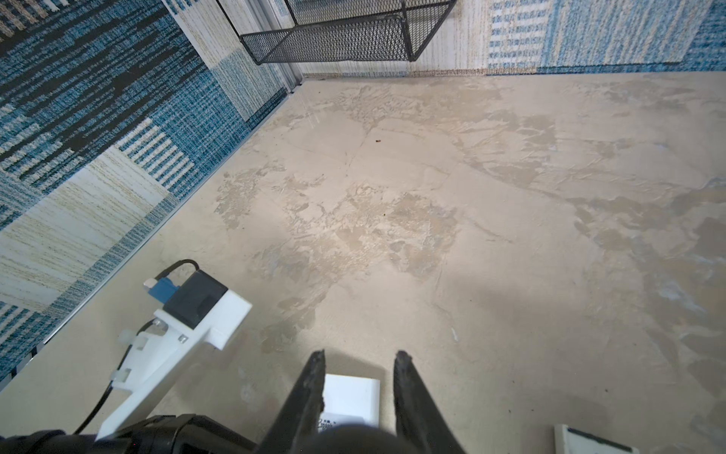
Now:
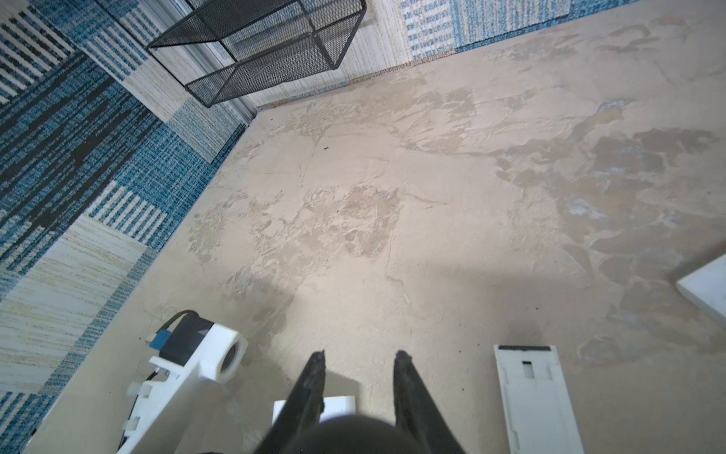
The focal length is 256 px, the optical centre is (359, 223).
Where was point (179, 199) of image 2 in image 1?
[208, 152]
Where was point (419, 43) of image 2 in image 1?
[500, 52]
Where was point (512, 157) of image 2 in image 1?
[595, 211]
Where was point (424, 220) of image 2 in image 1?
[483, 253]
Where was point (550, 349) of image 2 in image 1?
[632, 450]
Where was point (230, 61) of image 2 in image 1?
[288, 20]
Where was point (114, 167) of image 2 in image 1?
[151, 104]
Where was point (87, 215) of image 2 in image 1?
[118, 147]
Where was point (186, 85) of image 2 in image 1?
[241, 36]
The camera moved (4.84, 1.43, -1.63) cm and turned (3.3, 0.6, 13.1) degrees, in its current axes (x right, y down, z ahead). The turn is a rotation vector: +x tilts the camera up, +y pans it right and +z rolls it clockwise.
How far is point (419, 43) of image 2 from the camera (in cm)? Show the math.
Same point in image 1: (500, 52)
Lens distortion: small, but non-square pixels can throw off triangulation
Depth by eye ≈ 39.3 cm
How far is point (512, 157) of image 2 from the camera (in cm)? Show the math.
Same point in image 1: (595, 211)
Lens distortion: small
Without the rotation = (595, 211) rotated by (-3.3, -0.6, -13.1) degrees = (581, 174)
Disparity in x = 581 − 512 = 69 px
Pixels from centre = 581 − 359 = 222 px
Depth = (focal length × move right − pixels from centre × move ahead) ÷ disparity = (256 × 4.84 − 222 × (-1.63)) ÷ 69 = (1239.04 − (-361.86)) ÷ 69 = 1600.9 ÷ 69 = 23.2 cm
